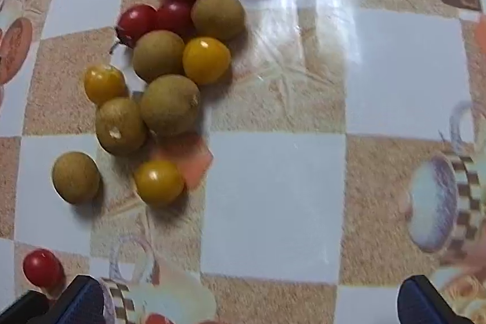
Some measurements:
Question: Going from the red tomato near (42, 268) to the yellow cherry tomato near (158, 182), what are the camera-frame left/right, up/down and forward/back distances?
1: left: 71 millimetres, up: 47 millimetres and back: 11 millimetres
2: left: 71 millimetres, down: 47 millimetres and back: 11 millimetres
3: right: 71 millimetres, up: 47 millimetres and back: 11 millimetres
4: right: 71 millimetres, down: 47 millimetres and back: 11 millimetres
Answer: 3: right: 71 millimetres, up: 47 millimetres and back: 11 millimetres

Question: Would the yellow cherry tomato near (158, 182) be too wide to fit between fingers spread 35 millimetres apart?
1: Yes
2: No
Answer: 2: No

